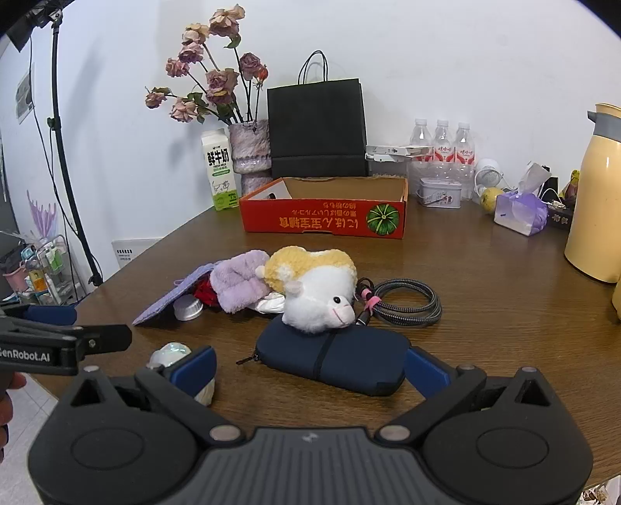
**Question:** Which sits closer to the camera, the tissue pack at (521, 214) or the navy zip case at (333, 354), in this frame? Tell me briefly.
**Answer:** Looks like the navy zip case.

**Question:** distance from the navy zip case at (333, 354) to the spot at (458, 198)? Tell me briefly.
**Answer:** 591 mm or so.

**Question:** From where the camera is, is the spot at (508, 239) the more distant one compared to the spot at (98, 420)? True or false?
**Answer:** True

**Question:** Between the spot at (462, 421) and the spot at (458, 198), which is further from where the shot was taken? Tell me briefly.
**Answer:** The spot at (458, 198) sits farther back.

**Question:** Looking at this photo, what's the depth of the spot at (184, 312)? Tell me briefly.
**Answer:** Looks like 336 mm.

